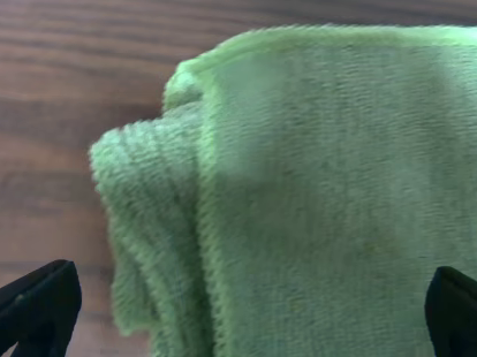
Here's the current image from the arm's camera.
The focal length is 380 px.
the green cloth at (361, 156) lateral offset from jaws - 3.6 centimeters right
Up or down in image to aim the fingers at the green cloth - Up
sensor-to-green cloth distance - 12.0 centimeters
